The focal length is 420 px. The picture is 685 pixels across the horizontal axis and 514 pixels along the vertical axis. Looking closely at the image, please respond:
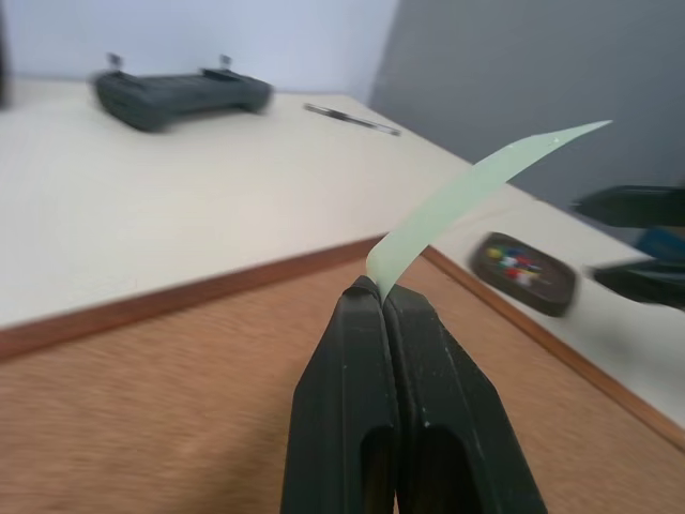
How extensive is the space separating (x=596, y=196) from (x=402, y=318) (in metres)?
0.271

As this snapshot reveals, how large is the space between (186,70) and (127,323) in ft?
1.572

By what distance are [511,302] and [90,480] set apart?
29.6 cm

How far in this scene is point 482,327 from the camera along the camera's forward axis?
27.6 cm

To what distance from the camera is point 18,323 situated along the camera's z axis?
7.07 inches

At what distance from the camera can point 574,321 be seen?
330 millimetres

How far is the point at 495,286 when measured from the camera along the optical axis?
1.143 feet

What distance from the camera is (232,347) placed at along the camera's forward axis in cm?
20.3

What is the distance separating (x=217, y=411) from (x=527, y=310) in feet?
0.823

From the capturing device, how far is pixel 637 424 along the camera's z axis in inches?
9.28

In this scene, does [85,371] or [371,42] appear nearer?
[85,371]

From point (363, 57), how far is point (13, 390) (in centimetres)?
80.9

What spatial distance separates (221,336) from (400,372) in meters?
0.160

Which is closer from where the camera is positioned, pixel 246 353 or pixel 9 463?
pixel 9 463

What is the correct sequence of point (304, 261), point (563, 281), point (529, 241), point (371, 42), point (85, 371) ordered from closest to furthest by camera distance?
point (85, 371)
point (304, 261)
point (563, 281)
point (529, 241)
point (371, 42)

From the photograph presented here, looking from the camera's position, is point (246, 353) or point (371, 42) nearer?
point (246, 353)

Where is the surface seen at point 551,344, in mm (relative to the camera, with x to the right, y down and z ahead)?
(137, 57, 275)

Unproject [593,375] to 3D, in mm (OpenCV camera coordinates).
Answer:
(156, 73, 261)

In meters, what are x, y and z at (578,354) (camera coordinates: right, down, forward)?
(0.153, 0.063, 0.273)

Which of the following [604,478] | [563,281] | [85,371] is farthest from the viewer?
[563,281]

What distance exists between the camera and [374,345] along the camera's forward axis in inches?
2.65

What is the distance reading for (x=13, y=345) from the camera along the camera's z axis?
0.561 feet

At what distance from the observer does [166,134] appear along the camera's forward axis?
1.376 ft
